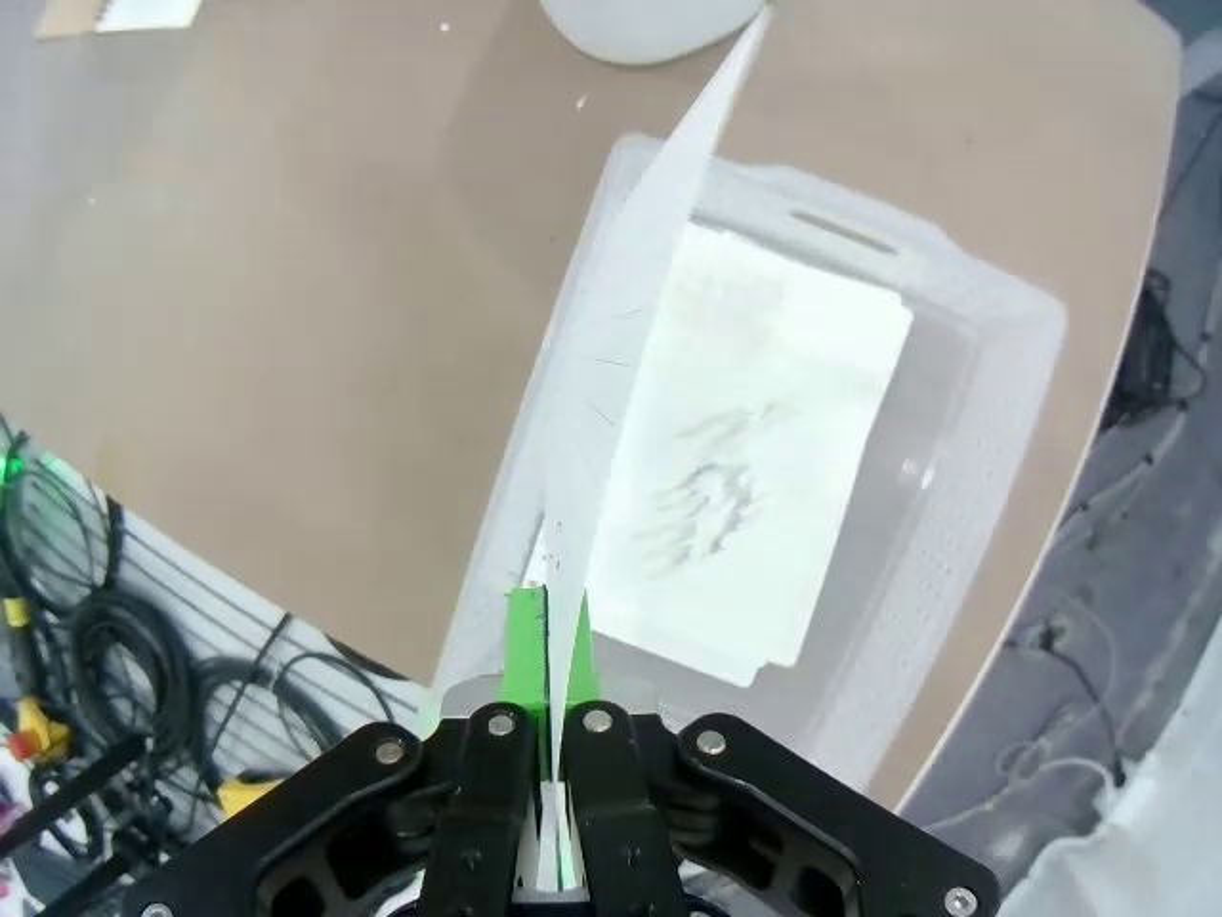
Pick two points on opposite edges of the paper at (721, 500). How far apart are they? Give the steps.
Physical size ~ 22.3 cm
Endpoints: (669, 657), (801, 264)
Size in pixels = sqrt((801 - 669)**2 + (657 - 264)**2) = 415 px
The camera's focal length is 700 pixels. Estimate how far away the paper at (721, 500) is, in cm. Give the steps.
Depth = focal length * physical size / size in pixels = 700 * 22.3 / 415 = 37.6 cm
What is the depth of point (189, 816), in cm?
62.1
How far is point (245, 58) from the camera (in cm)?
37.9
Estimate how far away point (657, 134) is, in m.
0.345
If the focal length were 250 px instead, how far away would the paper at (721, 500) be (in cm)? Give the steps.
Depth = focal length * physical size / size in pixels = 250 * 22.3 / 415 = 13.4 cm
